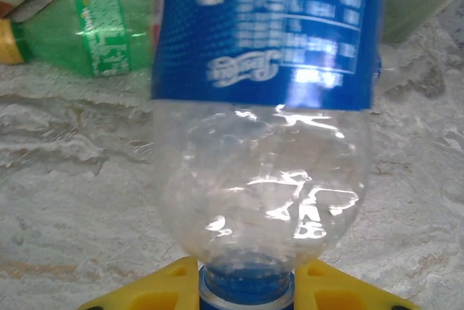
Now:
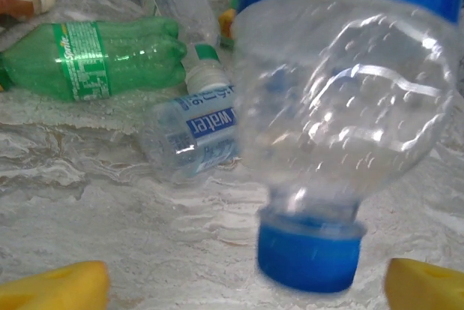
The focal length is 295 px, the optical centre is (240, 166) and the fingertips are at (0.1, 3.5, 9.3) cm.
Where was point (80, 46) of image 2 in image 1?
[101, 18]
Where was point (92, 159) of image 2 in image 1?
[110, 135]
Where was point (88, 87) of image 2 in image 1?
[108, 61]
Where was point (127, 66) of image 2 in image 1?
[148, 41]
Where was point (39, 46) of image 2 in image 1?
[60, 17]
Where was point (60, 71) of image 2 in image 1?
[80, 44]
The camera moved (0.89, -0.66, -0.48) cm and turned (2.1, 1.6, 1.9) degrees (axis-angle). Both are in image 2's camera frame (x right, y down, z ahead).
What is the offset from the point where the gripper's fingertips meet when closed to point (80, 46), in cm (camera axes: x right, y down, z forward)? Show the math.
Same point in image 1: (101, 18)
Lens distortion: small
Corrected for the turn = (101, 18) rotated by (-2.1, -1.6, -1.9) degrees = (89, 34)
Shift in y = 34 - 46 = -12 px
Pixels from centre = 34 - 166 = -132 px
Depth = (focal length * move down - pixels from centre * move ahead) / shift = (295 * (-0.66) - (-132) * (-0.48)) / (-12) = (-194.7 - 63.36) / (-12) = -258.06 / (-12) = 21.5 cm
Right of the camera = (x - centre x) * depth / focal length = (80 - 240) * 21.5 / 295 = -11.7 cm
Down from the camera = (y - centre y) * depth / focal length = (46 - 166) * 21.5 / 295 = -8.7 cm
From the fingertips = (right, down, depth) - fingertips = (-11.7, -8.7, 21.5) - (0.1, 3.5, 9.3) = (-11.8, -12.2, 12.2) cm
Between the fingers? no
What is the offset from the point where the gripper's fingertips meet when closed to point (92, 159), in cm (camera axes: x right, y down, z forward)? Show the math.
Same point in image 1: (110, 135)
Lens distortion: small
Corrected for the turn = (110, 135) rotated by (-2.1, -1.6, -1.9) degrees = (100, 150)
Shift in y = 150 - 159 = -9 px, too small to triangulate
Estimated depth ~ 23.9 cm
Right of the camera = (x - centre x) * depth / focal length = (92 - 240) * 23.9 / 295 = -12.0 cm
Down from the camera = (y - centre y) * depth / focal length = (159 - 166) * 23.9 / 295 = -0.6 cm
From the fingertips = (right, down, depth) - fingertips = (-12.0, -0.6, 23.9) - (0.1, 3.5, 9.3) = (-12.1, -4.1, 14.6) cm
Between the fingers? no
